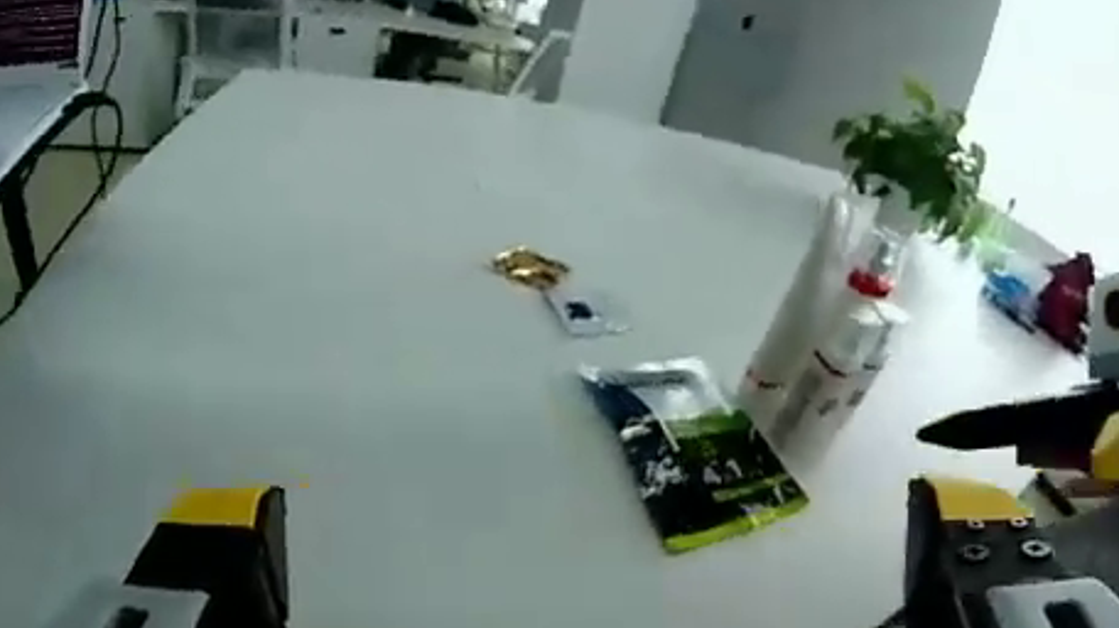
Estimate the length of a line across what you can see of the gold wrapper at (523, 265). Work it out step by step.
Physical span ≈ 6.4 cm
Opposite edges: (499, 255), (560, 282)
Span in pixels = √((560 − 499)² + (282 − 255)²) = 67 px
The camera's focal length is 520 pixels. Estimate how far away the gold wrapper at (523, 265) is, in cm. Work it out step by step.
Distance from the camera = focal length × physical span / span in pixels = 520 × 6.4 / 67 = 49.7 cm
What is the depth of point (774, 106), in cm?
311.0
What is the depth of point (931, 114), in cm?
96.0
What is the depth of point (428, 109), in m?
0.909
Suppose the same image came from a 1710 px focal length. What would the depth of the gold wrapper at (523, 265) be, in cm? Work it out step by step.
Distance from the camera = focal length × physical span / span in pixels = 1710 × 6.4 / 67 = 163.3 cm
